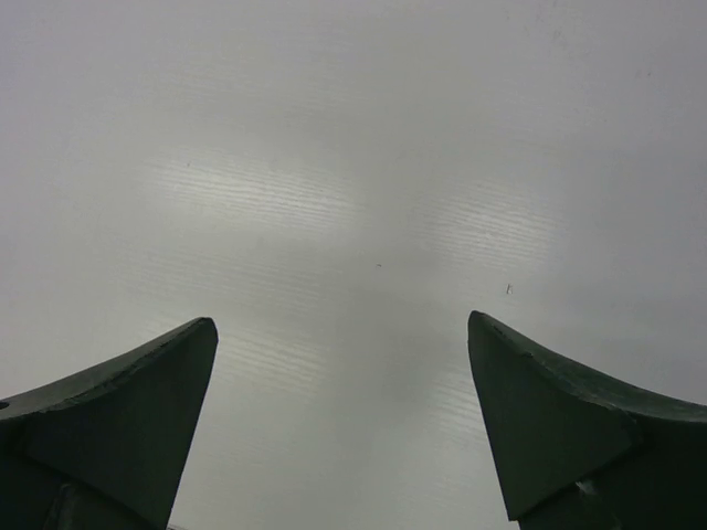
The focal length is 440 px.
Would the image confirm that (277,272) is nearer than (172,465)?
No

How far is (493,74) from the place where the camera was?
0.291m

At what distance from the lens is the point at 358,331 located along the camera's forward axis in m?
0.314

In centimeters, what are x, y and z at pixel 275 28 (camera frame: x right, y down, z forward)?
(-5.9, -17.6, 31.7)

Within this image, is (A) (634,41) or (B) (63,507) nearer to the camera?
(B) (63,507)

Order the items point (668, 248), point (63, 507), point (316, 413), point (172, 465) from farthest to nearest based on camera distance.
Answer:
point (316, 413) > point (668, 248) > point (172, 465) > point (63, 507)

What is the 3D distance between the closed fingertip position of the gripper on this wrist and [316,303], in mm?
171

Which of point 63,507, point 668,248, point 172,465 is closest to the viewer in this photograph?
point 63,507

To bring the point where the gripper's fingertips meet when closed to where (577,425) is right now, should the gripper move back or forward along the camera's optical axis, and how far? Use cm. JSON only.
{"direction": "back", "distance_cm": 7.4}

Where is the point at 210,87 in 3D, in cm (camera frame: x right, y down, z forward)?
(-11.0, -13.7, 32.8)

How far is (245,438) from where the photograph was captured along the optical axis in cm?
33.3

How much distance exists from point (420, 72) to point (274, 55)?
0.108m

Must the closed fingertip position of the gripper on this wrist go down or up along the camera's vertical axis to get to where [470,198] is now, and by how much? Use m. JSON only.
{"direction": "up", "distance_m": 0.067}

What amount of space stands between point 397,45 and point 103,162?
246mm

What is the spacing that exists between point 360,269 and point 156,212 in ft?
0.551

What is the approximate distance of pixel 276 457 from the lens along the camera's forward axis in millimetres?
329

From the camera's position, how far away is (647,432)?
2.25 inches

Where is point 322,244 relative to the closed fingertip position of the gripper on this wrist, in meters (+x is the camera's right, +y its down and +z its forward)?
(-0.019, -0.036, 0.167)

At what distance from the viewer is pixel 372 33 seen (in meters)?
0.305

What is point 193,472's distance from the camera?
13.45 inches

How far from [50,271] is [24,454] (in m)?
0.360

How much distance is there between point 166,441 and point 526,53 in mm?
304

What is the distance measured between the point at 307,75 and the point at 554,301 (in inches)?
9.19

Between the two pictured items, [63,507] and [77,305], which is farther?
[77,305]

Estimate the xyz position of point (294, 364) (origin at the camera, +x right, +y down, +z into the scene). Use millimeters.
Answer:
(-45, 72, 323)

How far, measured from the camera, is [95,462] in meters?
0.081

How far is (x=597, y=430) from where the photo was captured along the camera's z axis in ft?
0.228
